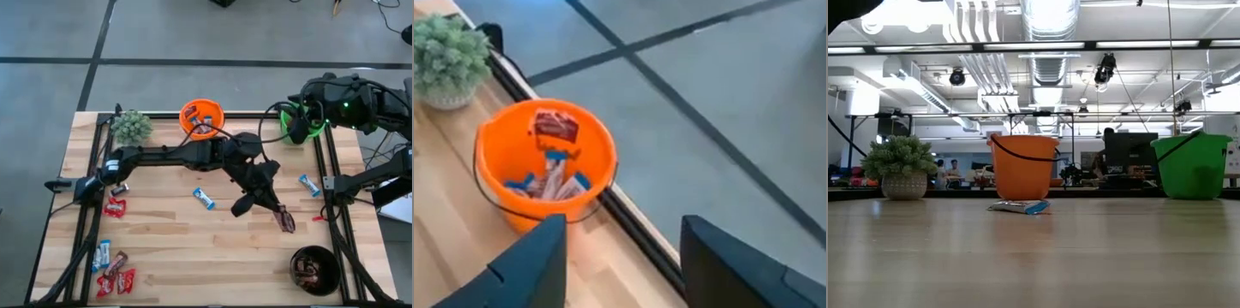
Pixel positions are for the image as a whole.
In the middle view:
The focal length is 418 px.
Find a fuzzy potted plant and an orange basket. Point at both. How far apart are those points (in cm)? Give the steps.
Fuzzy potted plant: pixel (438, 58), depth ≈ 59.8 cm
Orange basket: pixel (542, 170), depth ≈ 60.7 cm
Offset in the image plane ≈ 22.0 cm
Depth offset = 60.7 - 59.8 = 0.9 cm
Straight-line distance = √(offset in the image plane² + depth offset²) = √(22.0² + 0.9²) = 22.0 cm
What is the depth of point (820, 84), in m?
2.327
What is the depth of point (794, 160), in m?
1.944
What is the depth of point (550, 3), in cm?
245.5
